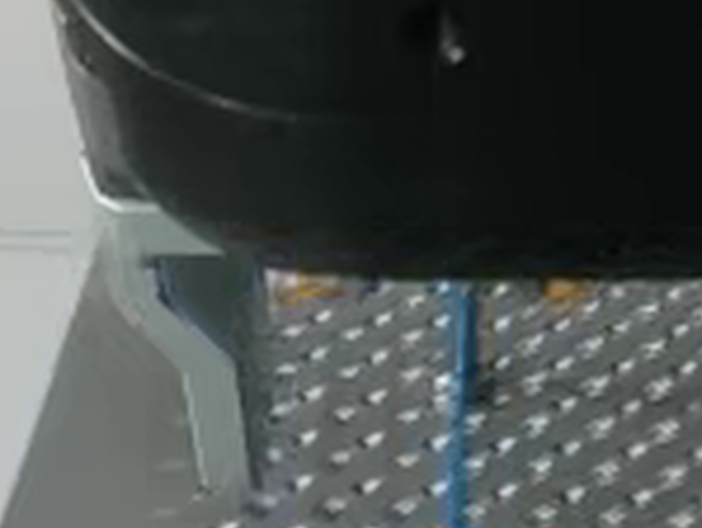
Q1. What distance separates the surface at (520, 351) from the camera? Roughly is fine.
A1. 47 centimetres

Q2. What's nearer the camera in this picture, the surface at (2, 332) or the surface at (671, 487)?
A2. the surface at (671, 487)

Q3. For this photo, is the surface at (16, 124) or the surface at (223, 511) closer to the camera?
A3. the surface at (223, 511)

Q4. What's the range from the camera to the surface at (138, 473)? Roughly is fine.
A4. 42 centimetres

